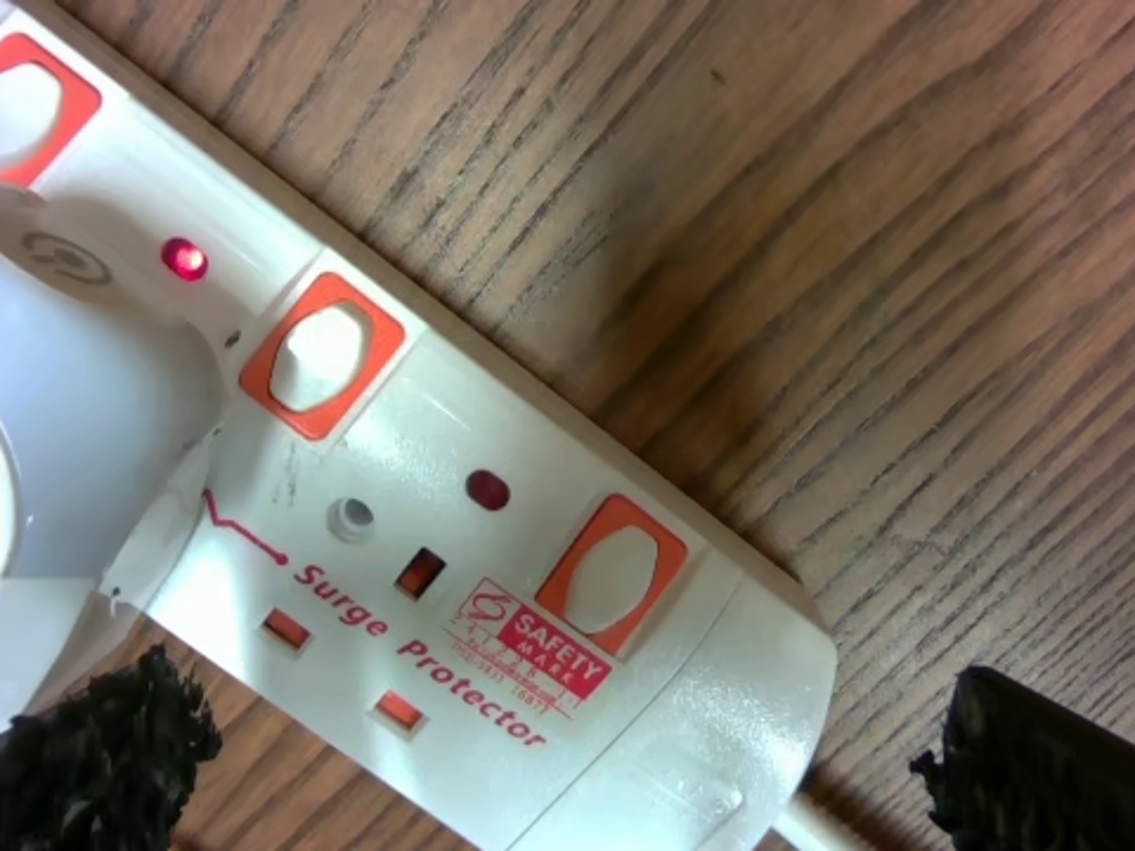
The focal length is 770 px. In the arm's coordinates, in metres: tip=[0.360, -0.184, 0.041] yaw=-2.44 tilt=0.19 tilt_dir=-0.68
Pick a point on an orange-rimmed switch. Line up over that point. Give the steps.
Orange-rimmed switch: pixel (618, 568)
Spot straight below the gripper: (582, 613)
Gap right in the picture ≈ 0.005 m
Gap up in the picture ≈ 0.006 m
Picture right, in the arm's axes = (cos(yaw), sin(yaw)) = (cos(-2.44), sin(-2.44)) = (-0.764, -0.645)
Picture up, in the arm's axes = (-sin(yaw), cos(yaw)) = (0.645, -0.764)
Move = gap right × picture right + gap up × picture up = 0.005 × (-0.764, -0.645) + 0.006 × (0.645, -0.764) = (0.000, -0.008) m
Goal = tip + move = (0.360, -0.184) + (0.000, -0.008) = (0.360, -0.192) m
Distance to move = √(0.000² + (-0.008)²) = 0.008 m
Lined up to begin with (within 0.02 m)? 0.008 < 0.02, so yes
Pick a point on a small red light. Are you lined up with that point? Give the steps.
Small red light: pixel (183, 256)
Spot straight below the gripper: (582, 613)
Gap right in the picture ≈ -0.058 m
Gap up in the picture ≈ 0.053 m
Picture right, in the arm's axes = (cos(yaw), sin(yaw)) = (cos(-2.44), sin(-2.44)) = (-0.764, -0.645)
Picture up, in the arm's axes = (-sin(yaw), cos(yaw)) = (0.645, -0.764)
Move = gap right × picture right + gap up × picture up = -0.058 × (-0.764, -0.645) + 0.053 × (0.645, -0.764) = (0.078, -0.003) m
Goal = tip + move = (0.360, -0.184) + (0.078, -0.003) = (0.438, -0.187) m
Distance to move = √(0.078² + (-0.003)²) = 0.078 m
Lined up (within 0.02 m)? 0.078 ≥ 0.02, so no
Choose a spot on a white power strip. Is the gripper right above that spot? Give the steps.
White power strip: pixel (450, 577)
Spot straight below the gripper: (582, 613)
Gap right in the picture ≈ -0.021 m
Gap up in the picture ≈ 0.005 m
Picture right, in the arm's axes = (cos(yaw), sin(yaw)) = (cos(-2.44), sin(-2.44)) = (-0.764, -0.645)
Picture up, in the arm's axes = (-sin(yaw), cos(yaw)) = (0.645, -0.764)
Move = gap right × picture right + gap up × picture up = -0.021 × (-0.764, -0.645) + 0.005 × (0.645, -0.764) = (0.019, 0.010) m
Goal = tip + move = (0.360, -0.184) + (0.019, 0.010) = (0.379, -0.174) m
Distance to move = √(0.019² + 0.010²) = 0.021 m
Lined up (within 0.02 m)? 0.021 ≥ 0.02, so no
